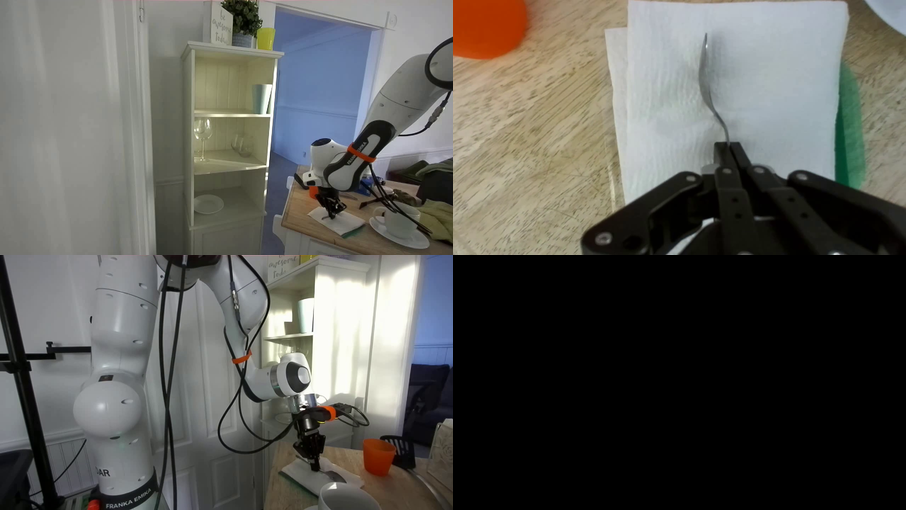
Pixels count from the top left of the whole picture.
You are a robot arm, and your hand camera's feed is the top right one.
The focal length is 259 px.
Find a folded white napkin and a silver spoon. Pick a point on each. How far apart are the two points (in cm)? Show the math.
Folded white napkin: at (778, 88), depth ≈ 17.7 cm
Silver spoon: at (704, 80), depth ≈ 17.5 cm
Gap across the image ≈ 5.1 cm
Depth gap = 17.7 - 17.5 = 0.2 cm
Straight-line distance = sqrt(gap across the image^2 + depth gap^2) = sqrt(5.1^2 + 0.2^2) = 5.1 cm
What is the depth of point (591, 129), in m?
0.180
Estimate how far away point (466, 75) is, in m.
0.176
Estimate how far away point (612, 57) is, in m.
0.180
